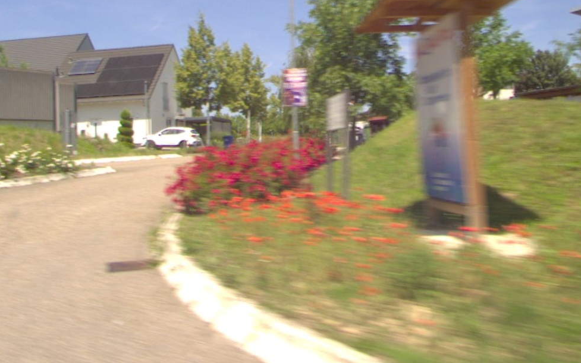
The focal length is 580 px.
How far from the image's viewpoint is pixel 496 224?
646cm

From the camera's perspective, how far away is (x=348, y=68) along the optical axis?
63.3 ft

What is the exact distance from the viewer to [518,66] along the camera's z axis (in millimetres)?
31085

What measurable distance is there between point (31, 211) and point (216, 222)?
13.9 ft

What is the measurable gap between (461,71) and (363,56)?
1504 centimetres

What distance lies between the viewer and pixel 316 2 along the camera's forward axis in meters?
18.3

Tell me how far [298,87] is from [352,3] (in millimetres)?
7581

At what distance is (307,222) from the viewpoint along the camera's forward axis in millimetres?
5861

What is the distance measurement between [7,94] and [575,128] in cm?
2905

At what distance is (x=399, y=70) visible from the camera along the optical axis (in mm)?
21708

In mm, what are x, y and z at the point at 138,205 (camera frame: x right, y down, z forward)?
(-2836, 419, 11080)

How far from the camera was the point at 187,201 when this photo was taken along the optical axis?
9.10 m

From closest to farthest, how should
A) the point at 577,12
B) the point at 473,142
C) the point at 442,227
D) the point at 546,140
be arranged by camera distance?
the point at 473,142 < the point at 442,227 < the point at 546,140 < the point at 577,12

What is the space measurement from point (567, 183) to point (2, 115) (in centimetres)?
2936

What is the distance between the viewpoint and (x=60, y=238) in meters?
7.89

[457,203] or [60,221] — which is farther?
[60,221]

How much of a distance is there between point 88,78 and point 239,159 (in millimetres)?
43071

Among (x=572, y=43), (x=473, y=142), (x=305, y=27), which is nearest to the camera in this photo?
(x=473, y=142)

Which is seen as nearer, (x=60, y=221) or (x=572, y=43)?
(x=60, y=221)

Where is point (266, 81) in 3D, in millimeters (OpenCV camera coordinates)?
(-1874, -7495, 45153)

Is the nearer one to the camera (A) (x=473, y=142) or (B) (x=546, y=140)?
(A) (x=473, y=142)

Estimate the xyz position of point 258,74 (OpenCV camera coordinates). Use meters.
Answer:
(-2.44, -8.13, 45.43)

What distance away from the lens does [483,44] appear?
33010mm
